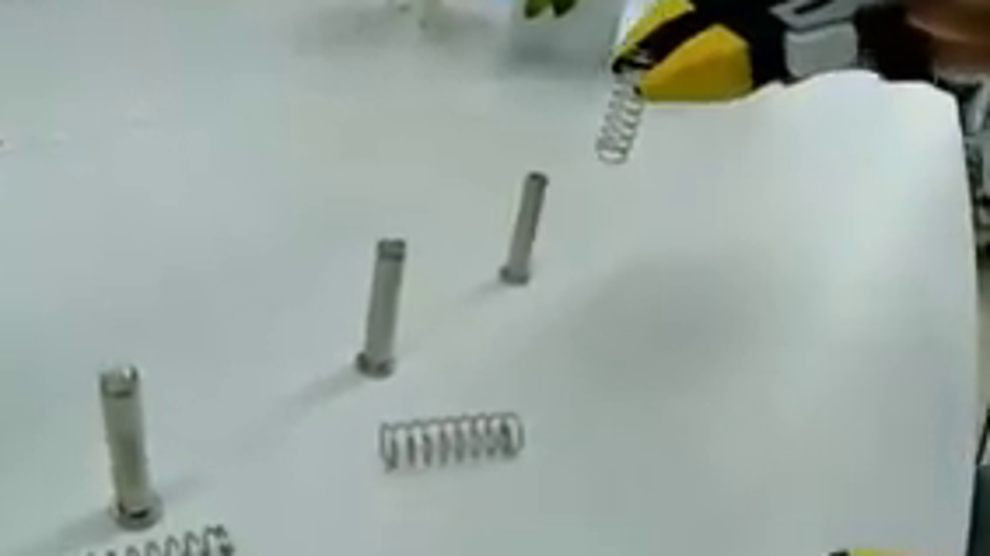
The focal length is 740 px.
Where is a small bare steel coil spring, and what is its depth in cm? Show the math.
Location: (411, 445)
Edges: (379, 448), (522, 434)
Size in the image = √((522 - 379)² + (448 - 434)²) = 144 px
Physical size ≈ 5.4 cm
Distance = focal length · physical size / size in the image = 740 · 5.4 / 144 = 27.8 cm
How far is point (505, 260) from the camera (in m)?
0.391
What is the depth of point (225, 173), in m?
0.457
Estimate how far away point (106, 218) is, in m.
0.385
